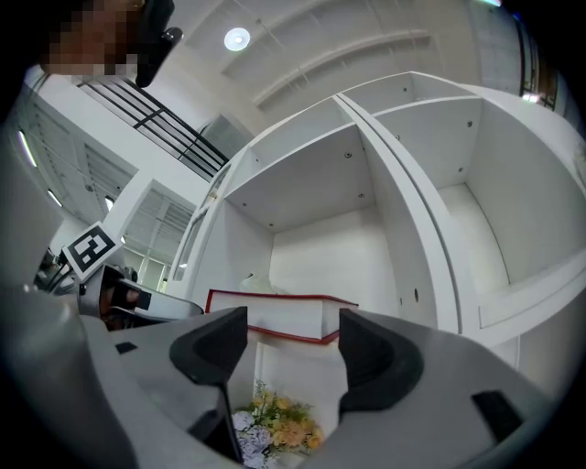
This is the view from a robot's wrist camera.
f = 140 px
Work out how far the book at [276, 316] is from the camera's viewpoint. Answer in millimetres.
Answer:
121
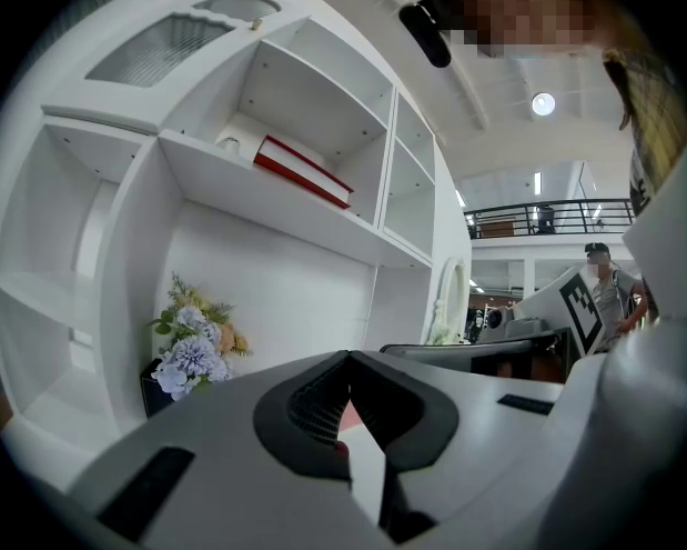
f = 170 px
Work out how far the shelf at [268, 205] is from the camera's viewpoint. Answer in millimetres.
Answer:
290
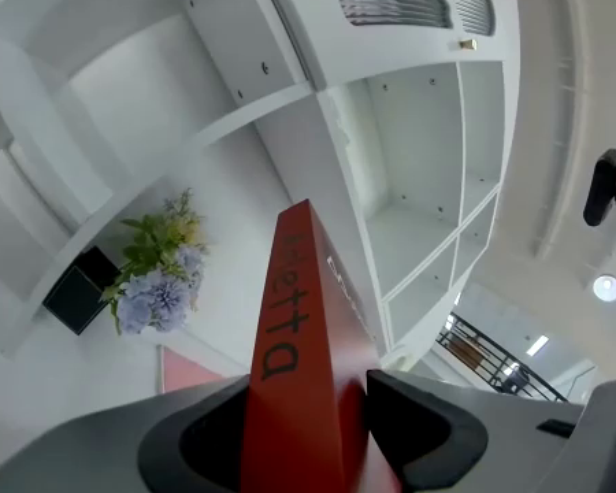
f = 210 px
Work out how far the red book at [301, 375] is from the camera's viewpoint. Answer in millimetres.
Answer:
67
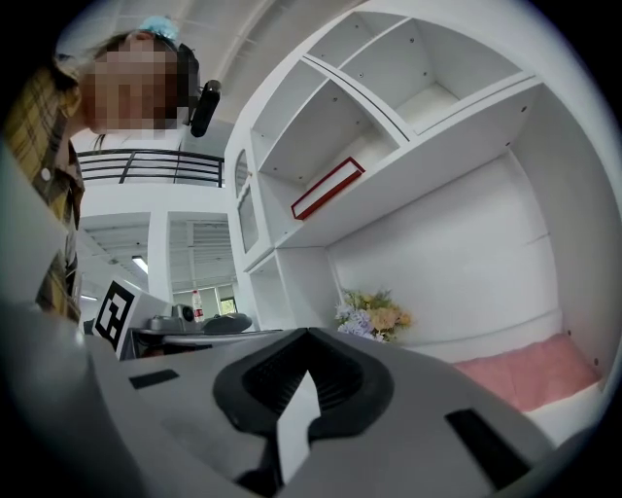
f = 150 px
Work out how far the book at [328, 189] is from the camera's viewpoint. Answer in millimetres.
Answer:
266
